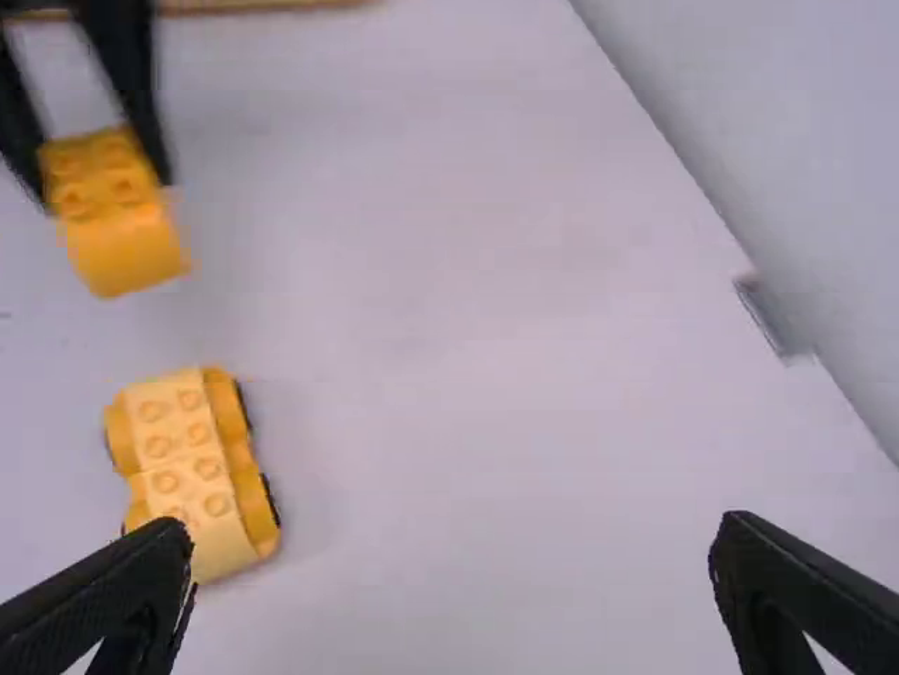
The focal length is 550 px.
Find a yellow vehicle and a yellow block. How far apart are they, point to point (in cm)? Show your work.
Yellow vehicle: at (179, 443), depth ≈ 22.9 cm
Yellow block: at (104, 193), depth ≈ 17.9 cm
Offset across the image ≈ 9.1 cm
Depth offset = 22.9 - 17.9 = 5.0 cm
Total distance = sqrt(offset across the image^2 + depth offset^2) = sqrt(9.1^2 + 5.0^2) = 10.4 cm
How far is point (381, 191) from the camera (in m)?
0.363
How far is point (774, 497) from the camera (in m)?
0.321
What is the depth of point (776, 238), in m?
0.408
